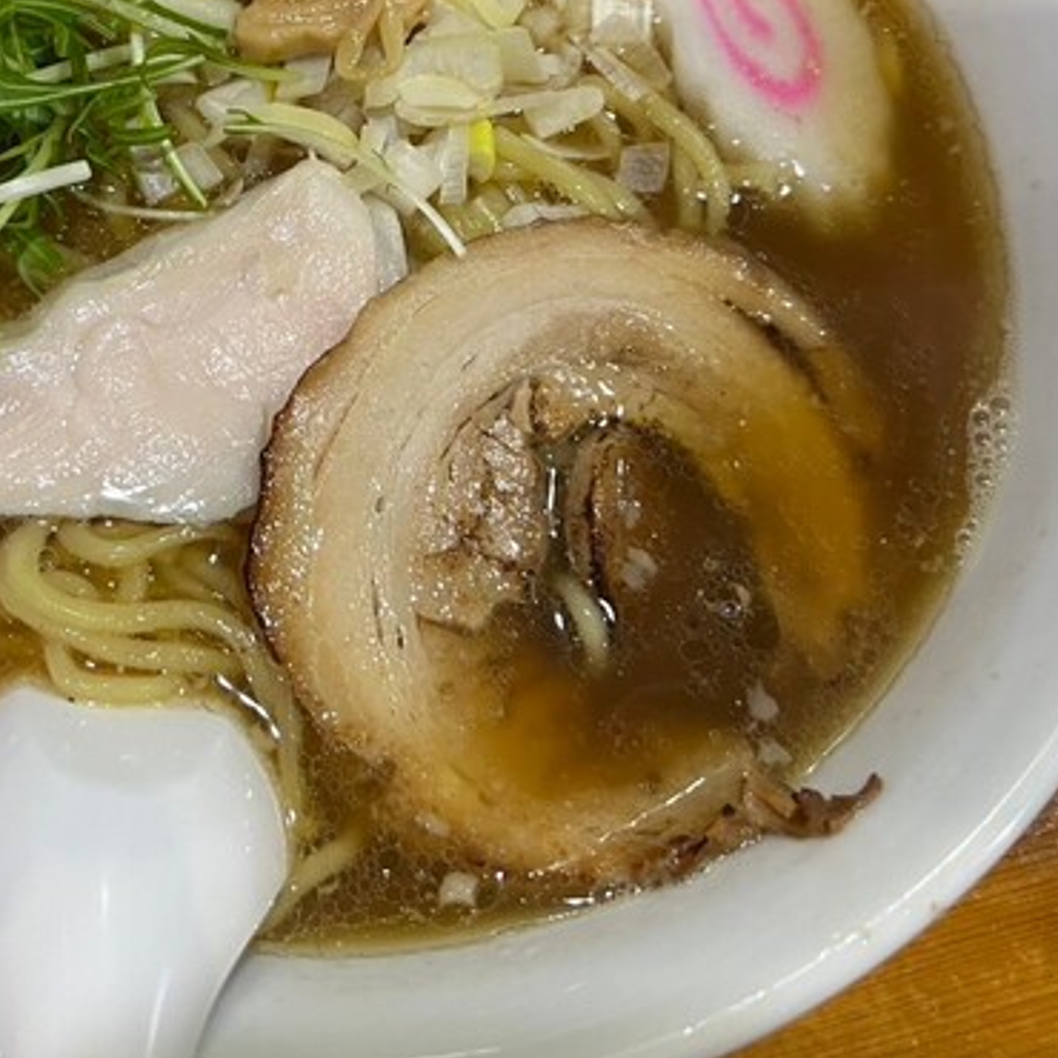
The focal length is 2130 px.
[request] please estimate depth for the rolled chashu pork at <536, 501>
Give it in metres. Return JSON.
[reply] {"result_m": 0.257}
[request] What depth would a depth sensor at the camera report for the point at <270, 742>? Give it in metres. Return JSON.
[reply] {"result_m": 0.249}
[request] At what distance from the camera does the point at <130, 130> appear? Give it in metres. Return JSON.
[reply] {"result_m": 0.262}
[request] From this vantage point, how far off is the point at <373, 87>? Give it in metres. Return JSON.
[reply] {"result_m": 0.265}
